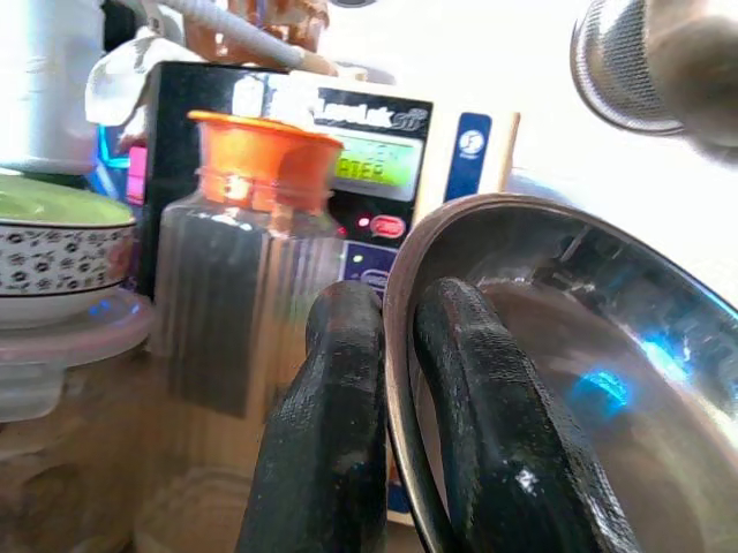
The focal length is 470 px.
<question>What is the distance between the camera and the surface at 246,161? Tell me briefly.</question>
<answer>Around 20.9 cm.</answer>
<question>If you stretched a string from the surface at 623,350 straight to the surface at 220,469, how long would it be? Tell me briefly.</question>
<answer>Straight line: 20.8 cm.</answer>
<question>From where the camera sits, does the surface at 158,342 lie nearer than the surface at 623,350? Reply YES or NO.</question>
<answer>NO.</answer>
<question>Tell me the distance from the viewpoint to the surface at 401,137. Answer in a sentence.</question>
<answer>The surface at 401,137 sits about 26.0 cm away.</answer>
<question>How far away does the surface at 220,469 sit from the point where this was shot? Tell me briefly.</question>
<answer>Depth: 24.9 cm.</answer>
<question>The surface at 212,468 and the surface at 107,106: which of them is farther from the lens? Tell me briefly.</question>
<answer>The surface at 107,106, I'd say.</answer>
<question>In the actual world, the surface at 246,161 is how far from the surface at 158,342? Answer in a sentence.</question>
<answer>They're about 10.3 cm apart.</answer>
